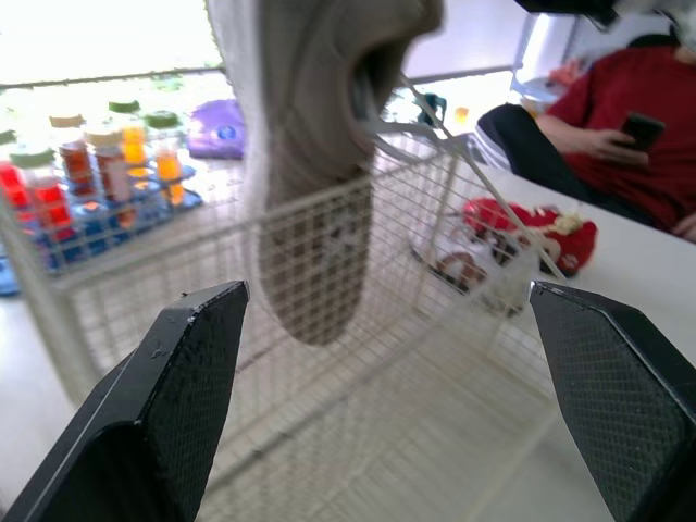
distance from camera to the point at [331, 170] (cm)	22.9
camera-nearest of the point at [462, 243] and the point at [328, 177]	point at [328, 177]
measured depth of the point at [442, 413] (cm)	33.5
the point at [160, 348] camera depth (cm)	6.6
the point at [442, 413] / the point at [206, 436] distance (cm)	29.2
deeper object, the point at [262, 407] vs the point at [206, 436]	point at [262, 407]
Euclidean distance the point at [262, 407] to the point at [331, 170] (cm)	18.5
